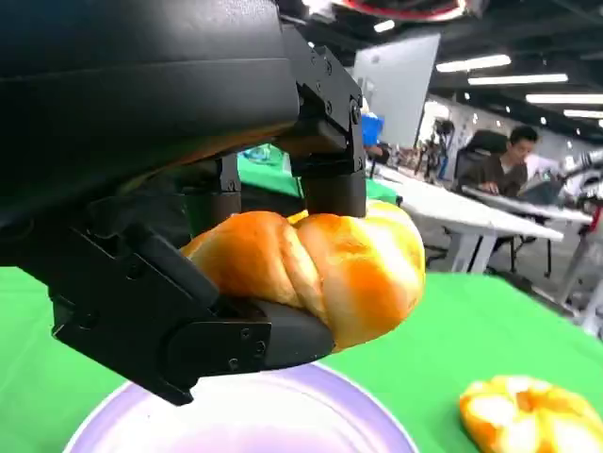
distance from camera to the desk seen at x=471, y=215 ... 109.3 centimetres
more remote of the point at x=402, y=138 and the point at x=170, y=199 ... The point at x=402, y=138
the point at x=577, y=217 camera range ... 214.0 centimetres
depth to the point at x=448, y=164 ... 449.8 centimetres
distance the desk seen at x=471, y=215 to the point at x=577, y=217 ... 151.1 centimetres
